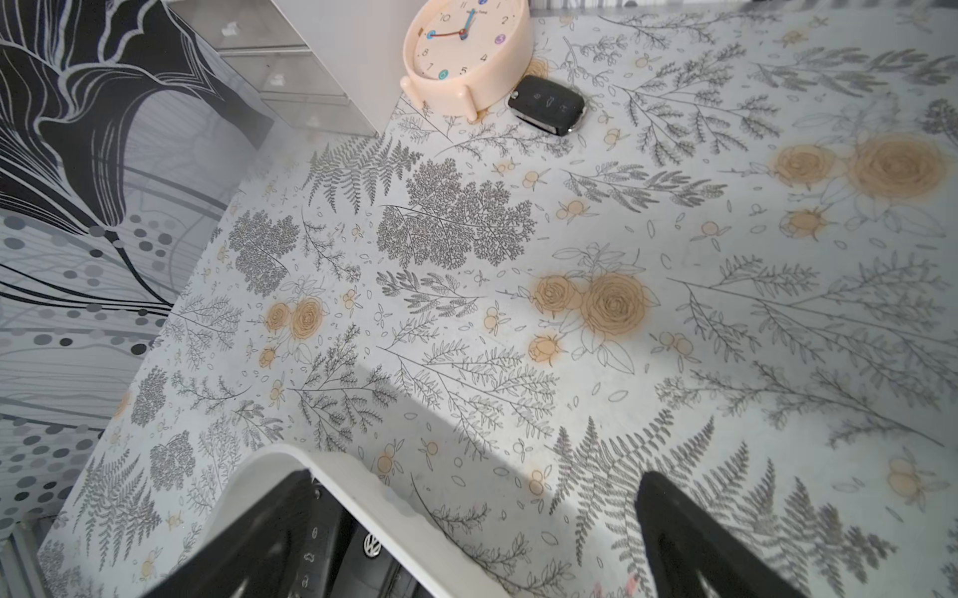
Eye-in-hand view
Input: To close the horizontal gap between the lone black car key at pixel (548,103) and the gripper by moving only the gripper, should it be shifted right or left?
Output: right
Input: If the lone black car key at pixel (548,103) were slid right in the camera's view with the gripper held still, would the two get closer?
Output: no
